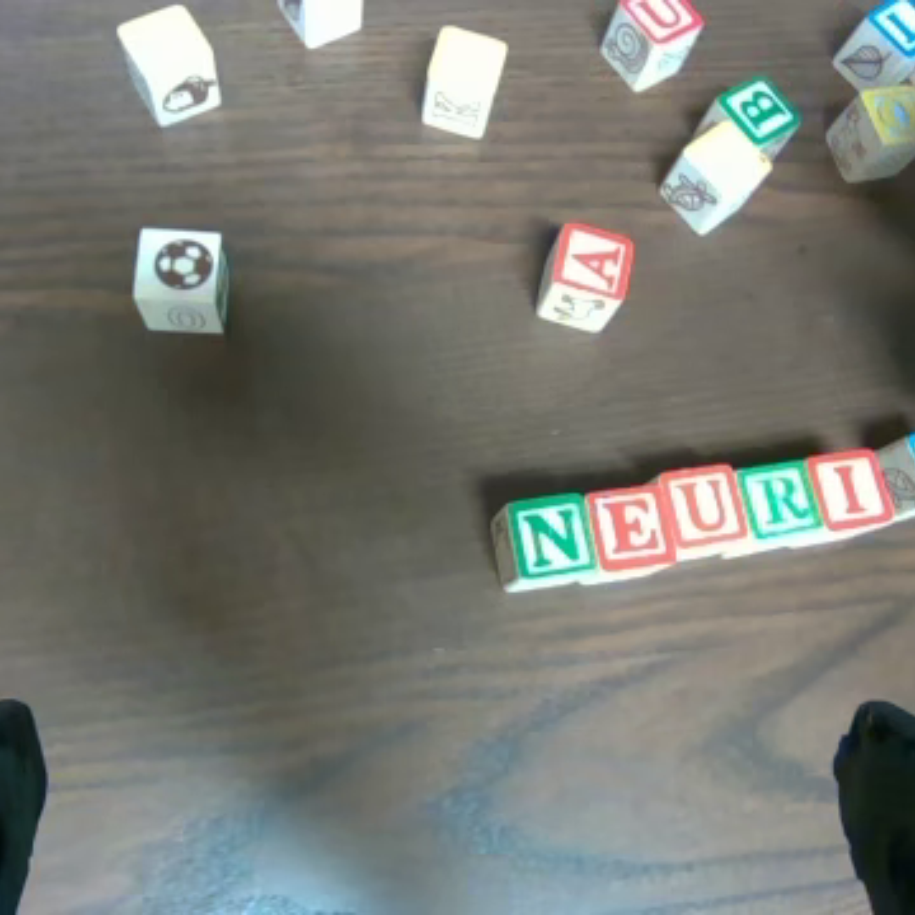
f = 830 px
<question>in the frame, does the green-lettered block at 542,524 sit left or right of the cube at 181,270?</question>
<answer>right</answer>
<question>Is the green-lettered block at 542,524 too wide for fingers limited to a 6 cm opening? Answer yes or no.</question>
<answer>no</answer>
<question>Would you say the cube at 181,270 is wider than 6 cm? Answer yes or no.</question>
<answer>no</answer>
<question>Relative to the photo, should the cube at 181,270 be pushed down or up so it arrives at the green-lettered block at 542,524?</question>
<answer>down</answer>
